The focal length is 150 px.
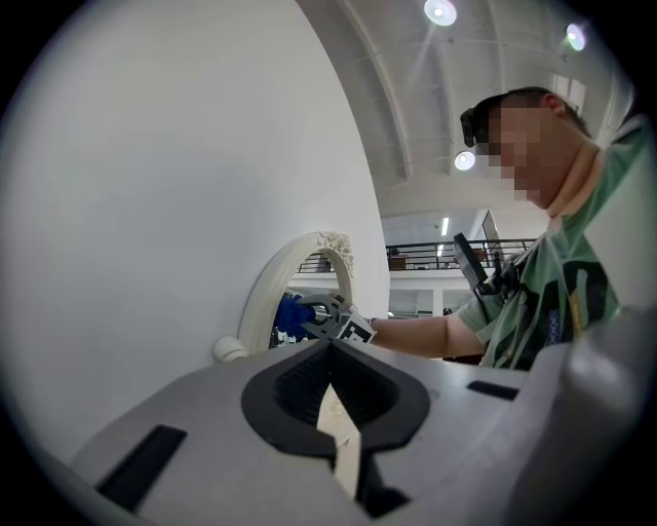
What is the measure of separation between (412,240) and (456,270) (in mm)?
2617

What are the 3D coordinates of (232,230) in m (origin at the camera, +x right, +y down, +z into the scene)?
(-0.197, -0.066, 0.284)

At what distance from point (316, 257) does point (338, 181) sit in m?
0.44

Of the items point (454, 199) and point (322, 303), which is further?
point (454, 199)

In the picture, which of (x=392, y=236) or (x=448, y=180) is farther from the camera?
(x=392, y=236)

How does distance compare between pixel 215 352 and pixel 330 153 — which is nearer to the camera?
pixel 215 352

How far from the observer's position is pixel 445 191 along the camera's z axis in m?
3.69

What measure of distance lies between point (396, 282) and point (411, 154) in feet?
11.54

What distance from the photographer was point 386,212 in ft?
15.32

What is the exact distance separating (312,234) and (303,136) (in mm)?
392

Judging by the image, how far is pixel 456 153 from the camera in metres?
2.93

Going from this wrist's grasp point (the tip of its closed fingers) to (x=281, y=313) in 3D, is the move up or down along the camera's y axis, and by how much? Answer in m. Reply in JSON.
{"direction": "down", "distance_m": 0.066}

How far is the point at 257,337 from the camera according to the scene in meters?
0.28

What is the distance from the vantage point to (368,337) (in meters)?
0.30

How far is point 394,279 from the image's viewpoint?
349.1 cm

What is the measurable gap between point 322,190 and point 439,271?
134.80 inches

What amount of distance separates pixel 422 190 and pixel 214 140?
520.8cm

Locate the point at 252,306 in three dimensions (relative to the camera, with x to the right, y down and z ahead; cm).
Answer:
(-16.1, 9.2, 29.9)

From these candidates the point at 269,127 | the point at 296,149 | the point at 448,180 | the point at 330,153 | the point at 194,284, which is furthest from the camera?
the point at 448,180

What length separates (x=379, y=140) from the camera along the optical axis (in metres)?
3.44

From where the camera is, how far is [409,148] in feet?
11.07

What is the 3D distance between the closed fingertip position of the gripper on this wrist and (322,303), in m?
0.26

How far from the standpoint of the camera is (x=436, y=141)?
2933mm

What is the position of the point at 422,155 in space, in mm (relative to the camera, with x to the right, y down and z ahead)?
(2568, -2953, 3380)

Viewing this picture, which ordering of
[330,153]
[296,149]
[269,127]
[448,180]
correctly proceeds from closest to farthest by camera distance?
[269,127] < [296,149] < [330,153] < [448,180]

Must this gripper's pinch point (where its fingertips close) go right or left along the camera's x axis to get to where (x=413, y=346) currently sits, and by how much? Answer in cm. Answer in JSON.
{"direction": "right", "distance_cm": 21.0}

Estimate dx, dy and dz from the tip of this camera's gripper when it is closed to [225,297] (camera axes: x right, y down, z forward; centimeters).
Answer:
(-21.2, 1.5, 15.9)
